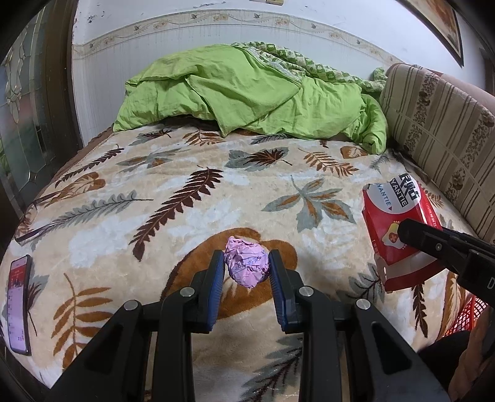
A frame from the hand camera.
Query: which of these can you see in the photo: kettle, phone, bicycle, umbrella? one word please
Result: phone
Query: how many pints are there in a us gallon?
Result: there are 8 pints in a us gallon.
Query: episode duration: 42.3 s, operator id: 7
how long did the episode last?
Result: the episode lasted 42.3 s.
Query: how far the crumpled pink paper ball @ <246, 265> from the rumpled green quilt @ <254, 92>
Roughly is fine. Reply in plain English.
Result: It's about 58 centimeters.
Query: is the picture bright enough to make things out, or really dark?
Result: bright enough, clearly lit
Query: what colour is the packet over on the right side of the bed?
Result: red with white lettering
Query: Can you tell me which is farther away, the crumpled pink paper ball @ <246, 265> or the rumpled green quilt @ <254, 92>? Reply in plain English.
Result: It's the rumpled green quilt.
